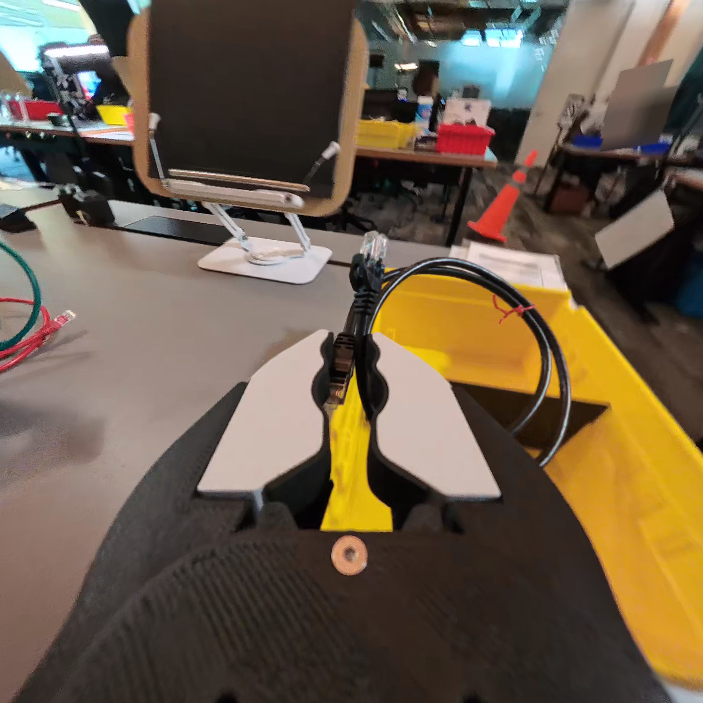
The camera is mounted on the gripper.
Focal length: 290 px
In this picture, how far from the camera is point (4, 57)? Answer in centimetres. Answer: 174 cm
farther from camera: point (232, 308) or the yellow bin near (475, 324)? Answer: point (232, 308)
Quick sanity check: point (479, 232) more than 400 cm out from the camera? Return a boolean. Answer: false
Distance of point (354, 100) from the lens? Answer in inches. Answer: 15 in
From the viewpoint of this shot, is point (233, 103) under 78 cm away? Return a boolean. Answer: true
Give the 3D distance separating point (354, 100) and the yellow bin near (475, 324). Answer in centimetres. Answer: 32 cm
